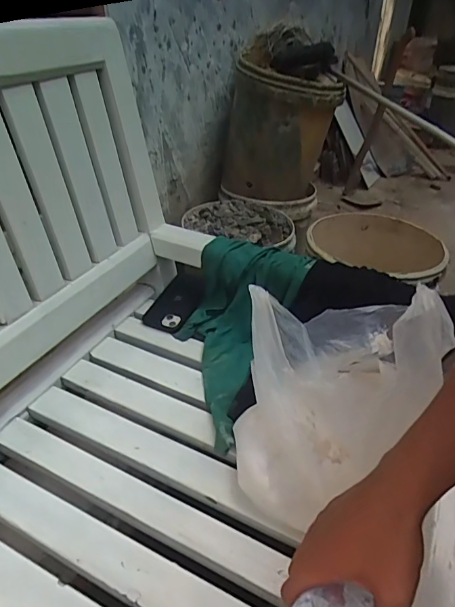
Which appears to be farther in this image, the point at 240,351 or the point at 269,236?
the point at 269,236

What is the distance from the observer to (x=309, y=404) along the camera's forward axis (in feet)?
1.679

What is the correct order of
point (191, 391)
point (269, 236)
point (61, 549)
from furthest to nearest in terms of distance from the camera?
point (269, 236) > point (191, 391) > point (61, 549)

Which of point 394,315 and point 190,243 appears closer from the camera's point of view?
point 394,315

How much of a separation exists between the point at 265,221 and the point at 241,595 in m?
0.933

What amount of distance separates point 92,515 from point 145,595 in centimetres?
11.3

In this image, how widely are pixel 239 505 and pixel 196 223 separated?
83.6 cm

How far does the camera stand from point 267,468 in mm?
507

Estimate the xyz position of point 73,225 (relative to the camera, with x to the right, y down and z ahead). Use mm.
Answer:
(-237, -119, 678)

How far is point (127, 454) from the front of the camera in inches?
23.08

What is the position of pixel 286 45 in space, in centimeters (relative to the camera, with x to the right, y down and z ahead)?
(17.4, -76.8, 130.8)

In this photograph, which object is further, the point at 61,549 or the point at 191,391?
the point at 191,391

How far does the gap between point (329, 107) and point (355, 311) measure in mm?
853

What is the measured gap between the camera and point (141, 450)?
0.590 meters

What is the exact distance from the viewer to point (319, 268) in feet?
2.350

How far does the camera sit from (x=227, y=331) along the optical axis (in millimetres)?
764

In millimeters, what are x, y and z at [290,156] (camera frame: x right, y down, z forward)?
(186, -434, 1295)

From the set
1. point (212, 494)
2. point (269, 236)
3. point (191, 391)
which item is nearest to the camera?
point (212, 494)

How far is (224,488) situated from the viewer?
0.548 metres

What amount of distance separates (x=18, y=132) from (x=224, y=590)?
58.8 cm

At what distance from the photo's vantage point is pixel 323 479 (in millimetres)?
499

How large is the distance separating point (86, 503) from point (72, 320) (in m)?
0.277

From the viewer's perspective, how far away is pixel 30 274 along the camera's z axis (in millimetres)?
614
